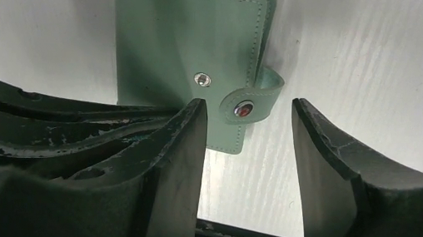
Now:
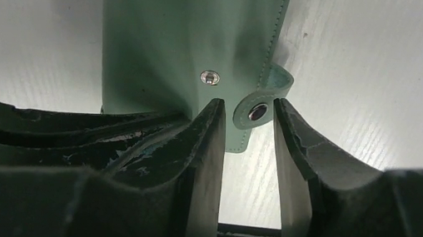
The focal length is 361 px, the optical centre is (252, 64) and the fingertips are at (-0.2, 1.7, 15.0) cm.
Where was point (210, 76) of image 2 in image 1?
[202, 78]
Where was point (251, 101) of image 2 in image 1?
[235, 98]
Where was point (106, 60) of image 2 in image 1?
[119, 61]
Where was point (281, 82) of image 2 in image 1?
[273, 86]
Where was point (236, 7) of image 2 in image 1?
[222, 13]
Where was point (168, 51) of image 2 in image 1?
[165, 55]
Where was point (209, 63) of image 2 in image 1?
[201, 66]
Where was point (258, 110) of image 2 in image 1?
[244, 107]
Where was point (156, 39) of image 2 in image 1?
[156, 42]
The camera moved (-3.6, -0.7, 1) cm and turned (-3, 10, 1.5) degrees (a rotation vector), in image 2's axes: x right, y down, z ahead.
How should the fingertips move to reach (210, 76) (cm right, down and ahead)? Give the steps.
Same point in image 1: (202, 78)
Lens distortion: small
Corrected for the turn = (202, 78) rotated by (3, -10, -1.5) degrees = (136, 61)
Disparity in x = 136 − 210 = -74 px
Pixels from centre = 136 − 252 = -116 px
Depth = (focal length × move right − pixels from centre × move ahead) / disparity = (361 × (-3.6) − (-116) × 1) / (-74) = (-1299.6 − (-116)) / (-74) = -1183.6 / (-74) = 16.0 cm
Right of the camera = (x − centre x) × depth / focal length = (210 − 252) × 16.0 / 361 = -1.9 cm
Down from the camera = (y − centre y) × depth / focal length = (76 − 64) × 16.0 / 361 = 0.5 cm
From the fingertips = (right, down, depth) − fingertips = (-1.9, 0.5, 16.0) − (-0.2, 1.7, 15.0) = (-1.7, -1.2, 1.0) cm
Between the fingers? maybe
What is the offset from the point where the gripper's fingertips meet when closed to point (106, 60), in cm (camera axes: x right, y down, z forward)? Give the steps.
Same point in image 1: (119, 61)
Lens distortion: small
Corrected for the turn = (119, 61) rotated by (3, -10, -1.5) degrees = (41, 46)
Disparity in x = 41 − 106 = -65 px
Pixels from centre = 41 − 252 = -211 px
Depth = (focal length × move right − pixels from centre × move ahead) / disparity = (361 × (-3.6) − (-211) × 1) / (-65) = (-1299.6 − (-211)) / (-65) = -1088.6 / (-65) = 16.7 cm
Right of the camera = (x − centre x) × depth / focal length = (106 − 252) × 16.7 / 361 = -6.8 cm
Down from the camera = (y − centre y) × depth / focal length = (60 − 64) × 16.7 / 361 = -0.2 cm
From the fingertips = (right, down, depth) − fingertips = (-6.8, -0.2, 16.7) − (-0.2, 1.7, 15.0) = (-6.6, -1.9, 1.7) cm
Between the fingers? no
